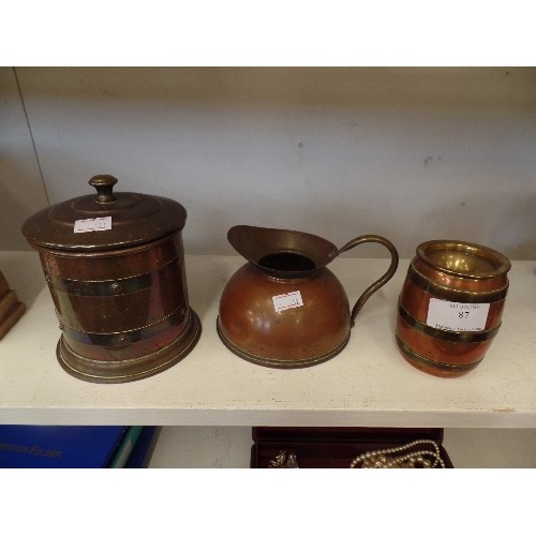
The straight-line distance between the red box @ (333,444) and the pearl necklace @ (401,457) is 6.6 cm.
If the copper barrel pot @ (117,282) and the tea caddy lid were placed side by side, the bigger would be the copper barrel pot.
Based on the photo, the length of the red box is estimated at 18.8 cm.
